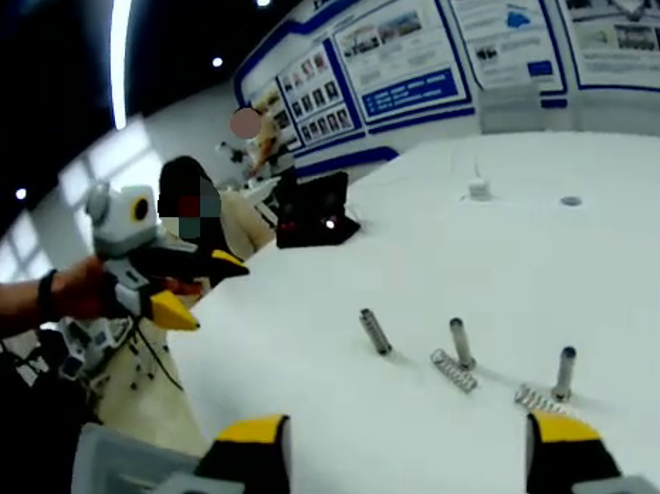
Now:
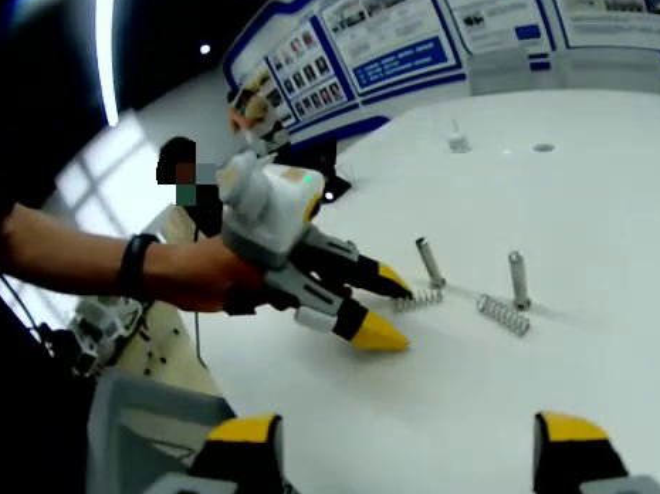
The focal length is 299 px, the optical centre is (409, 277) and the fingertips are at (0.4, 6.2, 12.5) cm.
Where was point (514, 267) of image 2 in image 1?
[564, 361]
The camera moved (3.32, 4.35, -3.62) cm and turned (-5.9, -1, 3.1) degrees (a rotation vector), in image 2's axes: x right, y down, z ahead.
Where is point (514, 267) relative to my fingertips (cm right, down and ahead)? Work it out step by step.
Match in image 1: (564, 361)
Lens distortion: too large to triangulate
Estimated depth: about 22.1 cm
Right of the camera: about 8.1 cm
Down from the camera: about -0.8 cm
Offset = (right, down, depth) - fingertips = (8.1, -0.8, 22.1) - (0.4, 6.2, 12.5) = (7.7, -7.0, 9.6) cm
Would closing now pinch that exact spot? no
